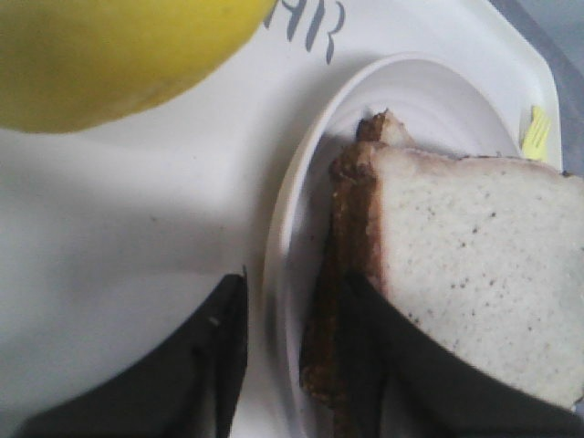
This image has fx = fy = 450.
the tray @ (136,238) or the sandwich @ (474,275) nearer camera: the tray
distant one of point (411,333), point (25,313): point (25,313)
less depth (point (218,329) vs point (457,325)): point (218,329)
